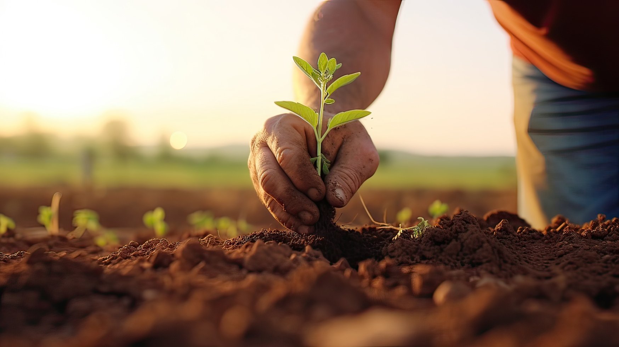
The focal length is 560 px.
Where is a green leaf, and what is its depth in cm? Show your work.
Position in the image: (301, 111)
Edge pixels: (275, 101), (317, 120)
Apparent size = sqrt((317 - 275)**2 + (120 - 101)**2) = 46 px
Physical size ~ 3.8 cm
Distance = focal length * physical size / apparent size = 560 * 3.8 / 46 = 46.3 cm
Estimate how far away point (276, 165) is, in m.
0.459
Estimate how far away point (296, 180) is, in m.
0.447
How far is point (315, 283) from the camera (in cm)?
27.6
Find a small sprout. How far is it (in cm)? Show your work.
Position in the image: (324, 100)
Edge pixels: (321, 175), (323, 52)
Apparent size = sqrt((323 - 321)**2 + (175 - 52)**2) = 123 px
Physical size ~ 10.1 cm
Distance = focal length * physical size / apparent size = 560 * 10.1 / 123 = 46.0 cm
